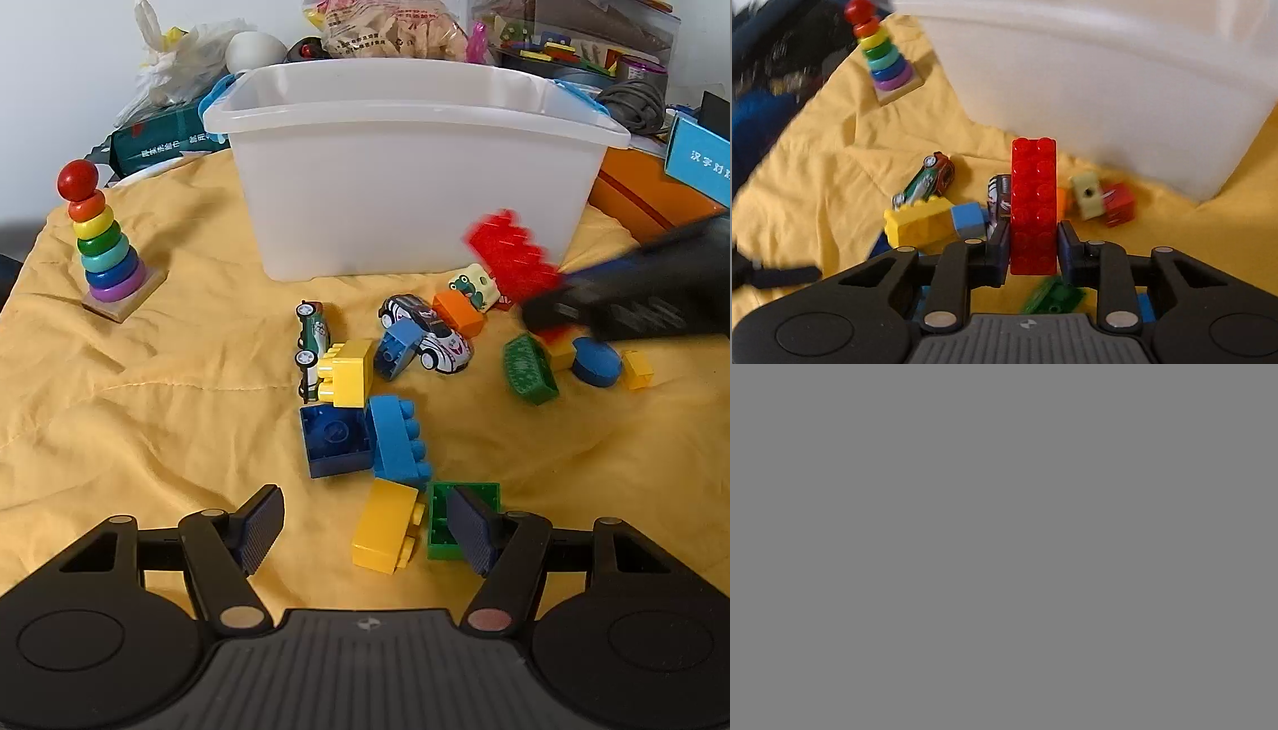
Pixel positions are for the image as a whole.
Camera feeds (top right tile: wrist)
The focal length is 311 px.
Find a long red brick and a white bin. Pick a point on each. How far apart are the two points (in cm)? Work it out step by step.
Long red brick: at (1034, 206), depth ≈ 13.8 cm
White bin: at (1120, 60), depth ≈ 14.1 cm
Offset in the image plane ≈ 8.0 cm
Depth offset = 14.1 − 13.8 = 0.3 cm
Distance = √(offset in the image plane² + depth offset²) = √(8.0² + 0.3²) = 8.0 cm
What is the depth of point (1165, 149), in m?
0.18
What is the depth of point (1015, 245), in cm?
13.0
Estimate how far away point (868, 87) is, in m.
0.34
